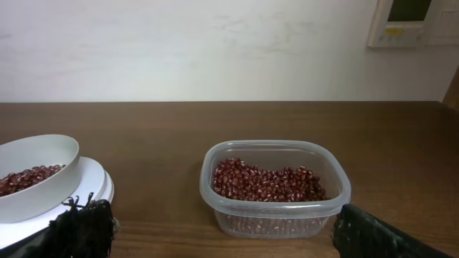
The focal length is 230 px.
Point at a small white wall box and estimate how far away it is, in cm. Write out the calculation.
Position in the image: (404, 18)
Edge pixels: (372, 23), (433, 23)
Apparent size = 433 - 372 = 61 px
Actual size ~ 13.6 cm
Depth = focal length * actual size / apparent size = 230 * 13.6 / 61 = 51.3 cm
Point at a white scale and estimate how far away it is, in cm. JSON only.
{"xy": [96, 183], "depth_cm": 30.2}
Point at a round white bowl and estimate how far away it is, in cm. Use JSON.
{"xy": [48, 150], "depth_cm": 31.5}
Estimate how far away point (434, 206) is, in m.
0.313
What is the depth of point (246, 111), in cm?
57.3
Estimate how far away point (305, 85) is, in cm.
60.9
